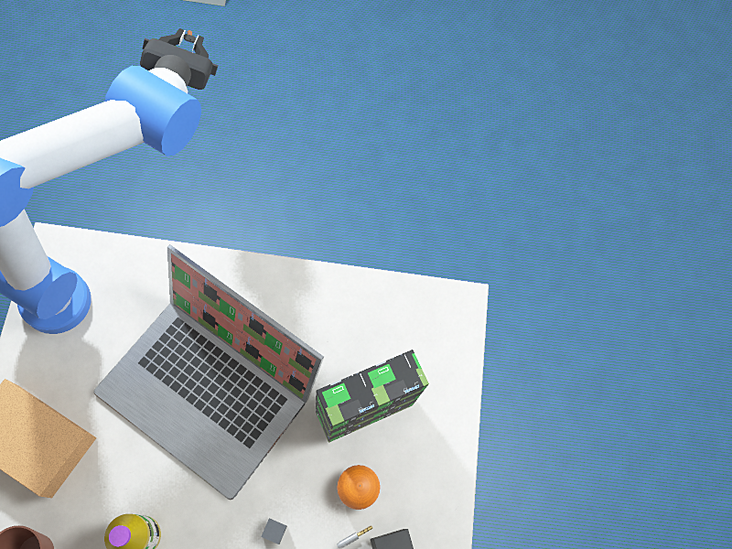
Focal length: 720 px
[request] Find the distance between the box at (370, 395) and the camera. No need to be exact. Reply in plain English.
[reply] 4 ft.
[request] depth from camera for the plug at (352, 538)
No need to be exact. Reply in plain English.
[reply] 4 ft.
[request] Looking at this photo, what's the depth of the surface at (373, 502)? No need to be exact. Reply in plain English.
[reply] The depth is 4 ft.
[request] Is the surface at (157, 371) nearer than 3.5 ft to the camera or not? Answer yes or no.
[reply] No.
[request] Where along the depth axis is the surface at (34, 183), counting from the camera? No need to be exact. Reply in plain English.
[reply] Around 3 ft.
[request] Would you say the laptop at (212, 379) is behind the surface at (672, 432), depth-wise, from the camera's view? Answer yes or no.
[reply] No.
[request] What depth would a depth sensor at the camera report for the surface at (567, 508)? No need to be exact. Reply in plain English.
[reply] Roughly 7 ft from the viewpoint.
